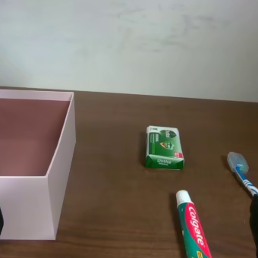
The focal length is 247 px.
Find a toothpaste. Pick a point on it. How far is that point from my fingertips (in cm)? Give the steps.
Where the fingertips would meet: at (119, 211), depth ≈ 9.5 cm
Toothpaste: at (192, 227), depth ≈ 26.6 cm
Ahead = object depth − fingertip depth = 26.6 − 9.5 = 17.1 cm
Right of the fingertips ≈ 7.9 cm
Down from the fingertips ≈ 8.2 cm
Distance = √(ahead² + right² + down²) = √(17.1² + 7.9² + 8.2²) = 20.5 cm
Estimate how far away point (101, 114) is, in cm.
52.6
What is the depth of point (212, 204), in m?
0.32
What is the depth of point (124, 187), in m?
0.34
